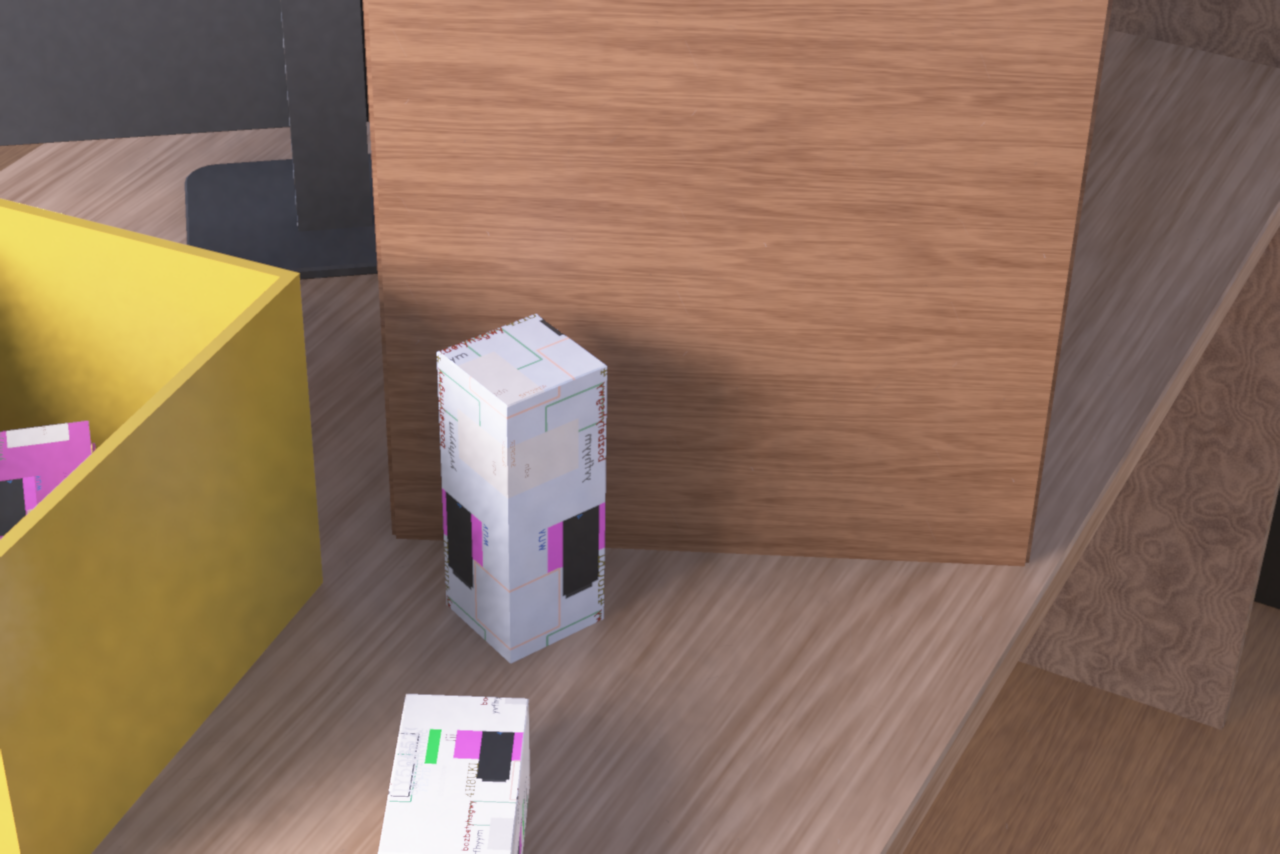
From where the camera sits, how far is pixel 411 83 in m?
1.259

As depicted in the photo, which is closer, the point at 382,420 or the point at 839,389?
the point at 839,389

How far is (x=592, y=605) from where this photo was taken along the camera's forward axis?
1368mm

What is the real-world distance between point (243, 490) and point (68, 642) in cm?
16.5

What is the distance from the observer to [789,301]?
1.328 meters

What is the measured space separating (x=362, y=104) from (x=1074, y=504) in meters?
0.590

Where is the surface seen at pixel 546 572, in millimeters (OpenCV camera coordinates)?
(-54, 84, 1328)

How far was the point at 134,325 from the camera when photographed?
1.340 meters

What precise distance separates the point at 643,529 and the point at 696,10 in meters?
0.350

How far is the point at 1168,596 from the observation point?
7.708 feet

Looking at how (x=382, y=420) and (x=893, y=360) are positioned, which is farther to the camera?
(x=382, y=420)

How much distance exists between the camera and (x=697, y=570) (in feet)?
4.665

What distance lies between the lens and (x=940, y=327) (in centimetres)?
133.3

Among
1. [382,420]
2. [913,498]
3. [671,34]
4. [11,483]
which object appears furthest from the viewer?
[382,420]

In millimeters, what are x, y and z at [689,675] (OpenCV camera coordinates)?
(29, 144, 1342)

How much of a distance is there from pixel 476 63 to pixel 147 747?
0.410 m

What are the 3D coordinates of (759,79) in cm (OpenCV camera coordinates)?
(6.5, -18.8, 124.8)

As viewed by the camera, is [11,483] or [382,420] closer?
[11,483]

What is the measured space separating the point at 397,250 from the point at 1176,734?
1349mm

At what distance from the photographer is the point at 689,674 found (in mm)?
1343

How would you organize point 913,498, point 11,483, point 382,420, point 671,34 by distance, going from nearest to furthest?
point 671,34, point 11,483, point 913,498, point 382,420

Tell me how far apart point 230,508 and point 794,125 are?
0.374m

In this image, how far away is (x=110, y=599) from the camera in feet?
3.846
